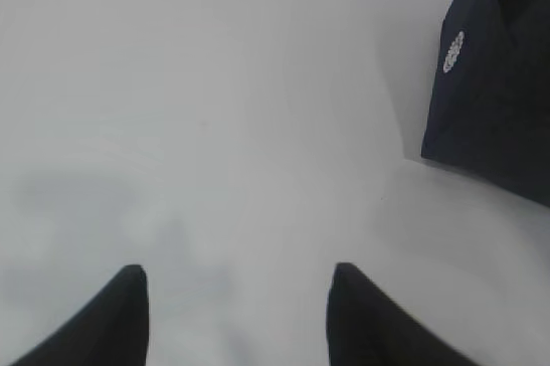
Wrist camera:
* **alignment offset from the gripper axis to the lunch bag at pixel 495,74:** Right: 17.3 centimetres / up: 1.2 centimetres
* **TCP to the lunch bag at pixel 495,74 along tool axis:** 23.2 centimetres
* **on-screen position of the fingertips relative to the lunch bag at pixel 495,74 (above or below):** Below
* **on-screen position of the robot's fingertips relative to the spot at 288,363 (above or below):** Above
